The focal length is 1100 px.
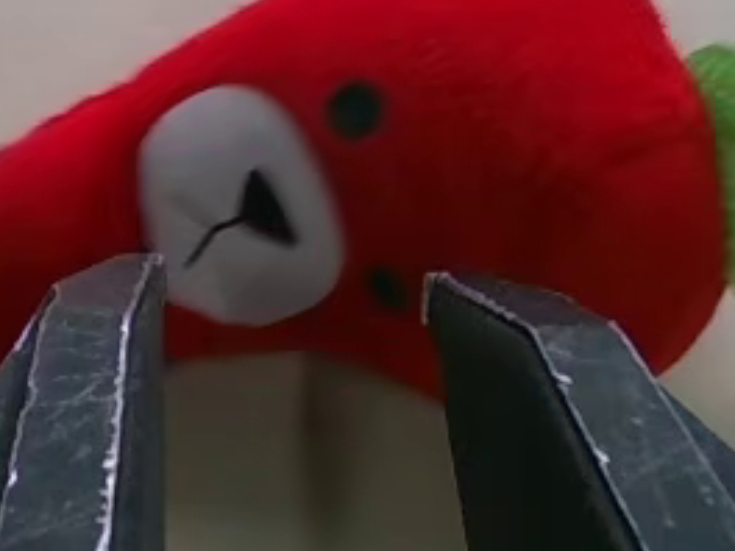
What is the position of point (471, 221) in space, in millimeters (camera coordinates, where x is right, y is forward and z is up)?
(10, 112, 6)

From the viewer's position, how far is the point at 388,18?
0.113m

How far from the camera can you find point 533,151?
107 mm

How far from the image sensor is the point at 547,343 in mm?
80

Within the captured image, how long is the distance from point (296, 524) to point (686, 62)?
6.4 cm

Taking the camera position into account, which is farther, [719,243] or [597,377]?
[719,243]

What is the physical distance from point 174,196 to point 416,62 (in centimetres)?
3.1

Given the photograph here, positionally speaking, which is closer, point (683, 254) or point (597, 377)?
point (597, 377)

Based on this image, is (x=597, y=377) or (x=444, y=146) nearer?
(x=597, y=377)

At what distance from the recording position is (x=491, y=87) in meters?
0.108

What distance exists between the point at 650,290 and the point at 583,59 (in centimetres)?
2.3

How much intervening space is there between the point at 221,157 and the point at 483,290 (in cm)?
3.6

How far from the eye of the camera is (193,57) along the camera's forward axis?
12.1 centimetres

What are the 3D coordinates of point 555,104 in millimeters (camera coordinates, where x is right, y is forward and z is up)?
(18, 107, 16)

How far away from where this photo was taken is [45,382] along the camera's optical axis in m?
0.071

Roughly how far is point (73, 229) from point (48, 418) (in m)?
0.056

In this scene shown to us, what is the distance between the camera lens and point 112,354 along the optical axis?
0.242 ft

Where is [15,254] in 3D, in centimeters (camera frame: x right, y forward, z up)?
(-4.0, 12.2, 0.2)

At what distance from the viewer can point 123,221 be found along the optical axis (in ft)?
0.396

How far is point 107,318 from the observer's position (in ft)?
0.257
